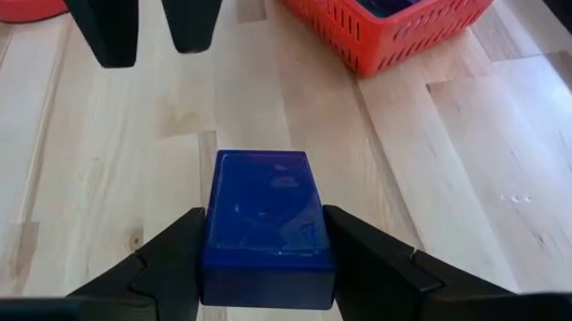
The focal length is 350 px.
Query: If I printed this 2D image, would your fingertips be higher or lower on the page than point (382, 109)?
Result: lower
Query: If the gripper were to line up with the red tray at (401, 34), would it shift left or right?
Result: right
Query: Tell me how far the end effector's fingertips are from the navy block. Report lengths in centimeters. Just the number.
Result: 1.5
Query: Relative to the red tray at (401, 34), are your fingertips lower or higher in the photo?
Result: lower
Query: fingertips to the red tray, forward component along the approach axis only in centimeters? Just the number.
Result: 11.1
